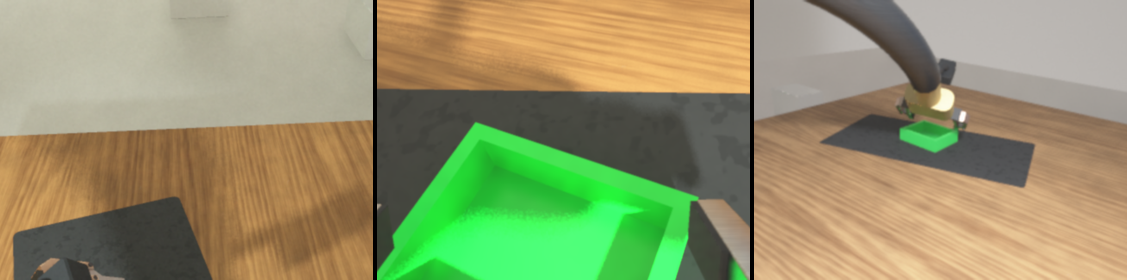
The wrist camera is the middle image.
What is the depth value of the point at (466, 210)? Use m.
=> Its depth is about 0.171 metres.
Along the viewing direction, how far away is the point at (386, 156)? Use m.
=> The point at (386, 156) sits about 0.199 metres away.
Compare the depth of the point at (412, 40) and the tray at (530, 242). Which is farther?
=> The point at (412, 40) is the farther one.
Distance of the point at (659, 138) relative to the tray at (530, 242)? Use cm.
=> About 7.3 centimetres.
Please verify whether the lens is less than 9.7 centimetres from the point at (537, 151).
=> No
